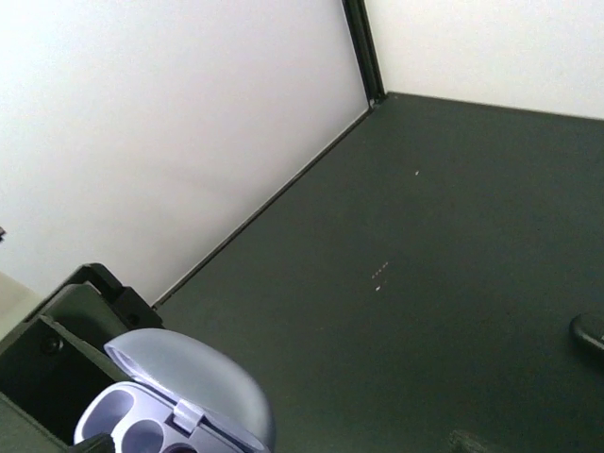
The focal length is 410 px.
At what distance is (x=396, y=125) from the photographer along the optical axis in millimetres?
783

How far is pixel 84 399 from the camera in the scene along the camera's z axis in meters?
0.167

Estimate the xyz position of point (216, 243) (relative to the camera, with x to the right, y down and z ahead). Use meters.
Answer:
(-0.166, 0.034, 0.781)

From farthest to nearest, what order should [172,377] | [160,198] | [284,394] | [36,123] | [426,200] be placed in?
[160,198]
[426,200]
[36,123]
[284,394]
[172,377]

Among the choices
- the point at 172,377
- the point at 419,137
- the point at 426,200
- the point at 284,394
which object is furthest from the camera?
the point at 419,137

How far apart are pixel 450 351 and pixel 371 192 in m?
0.295

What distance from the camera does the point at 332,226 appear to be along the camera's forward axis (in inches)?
25.65

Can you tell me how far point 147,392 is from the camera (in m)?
0.124

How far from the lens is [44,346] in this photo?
0.532ft

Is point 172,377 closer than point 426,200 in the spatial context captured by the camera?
Yes

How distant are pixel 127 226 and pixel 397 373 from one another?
463 mm

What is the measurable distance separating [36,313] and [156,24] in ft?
1.722

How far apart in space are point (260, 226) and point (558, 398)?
46.8 cm

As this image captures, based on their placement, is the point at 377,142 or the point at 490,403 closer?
the point at 490,403

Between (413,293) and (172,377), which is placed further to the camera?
(413,293)

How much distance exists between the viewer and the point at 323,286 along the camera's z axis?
0.574 m

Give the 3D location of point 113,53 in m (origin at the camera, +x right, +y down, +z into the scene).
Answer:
(-0.263, -0.242, 0.550)

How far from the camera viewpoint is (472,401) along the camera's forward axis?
0.415 meters

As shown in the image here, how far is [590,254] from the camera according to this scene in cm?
48.3

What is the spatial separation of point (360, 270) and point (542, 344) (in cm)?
22.2

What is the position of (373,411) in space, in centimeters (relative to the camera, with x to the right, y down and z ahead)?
(7.4, 19.6, 43.6)

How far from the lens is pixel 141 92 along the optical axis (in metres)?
0.592

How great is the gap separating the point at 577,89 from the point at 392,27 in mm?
326
